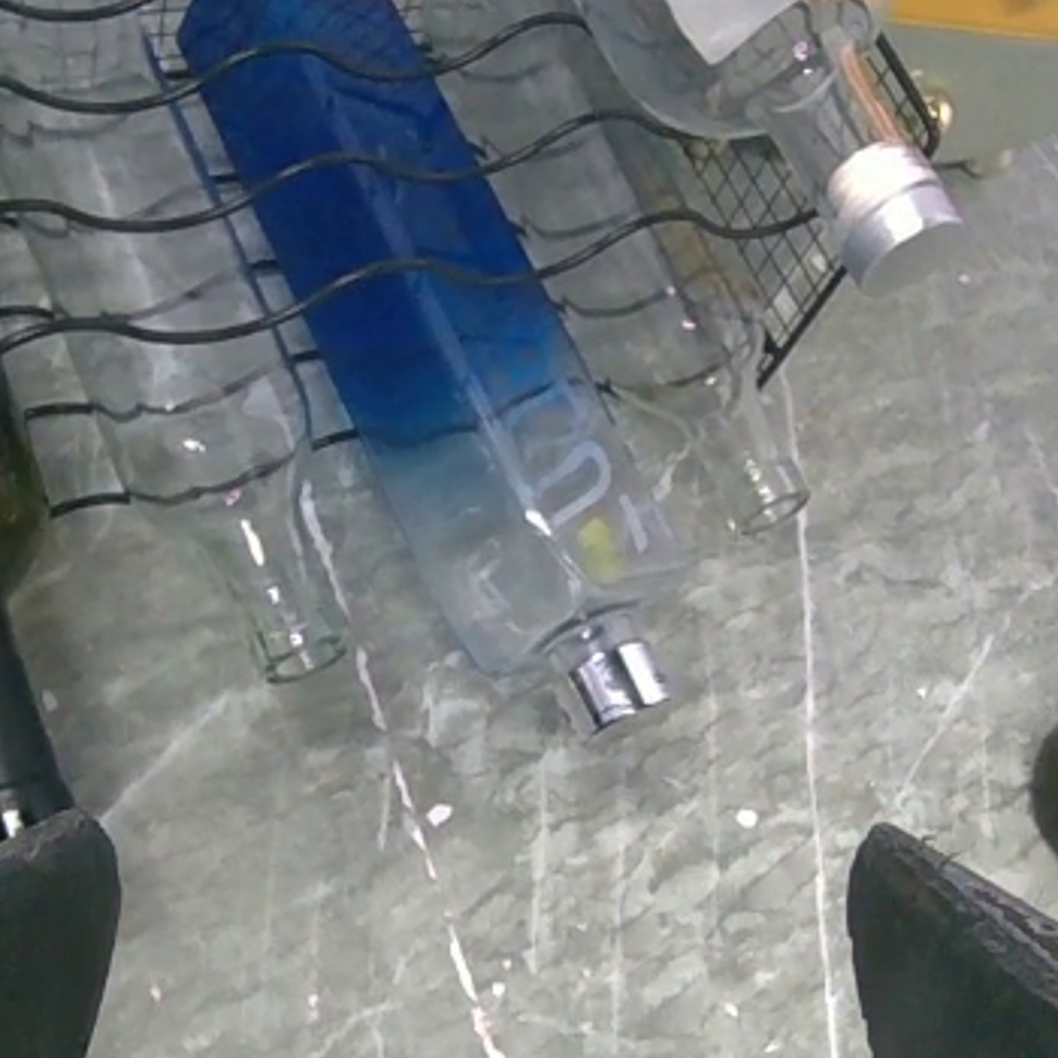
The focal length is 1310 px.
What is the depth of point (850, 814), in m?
0.48
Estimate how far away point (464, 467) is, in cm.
41.0
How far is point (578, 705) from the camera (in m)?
0.41
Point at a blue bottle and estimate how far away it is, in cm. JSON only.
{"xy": [539, 533], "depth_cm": 39.7}
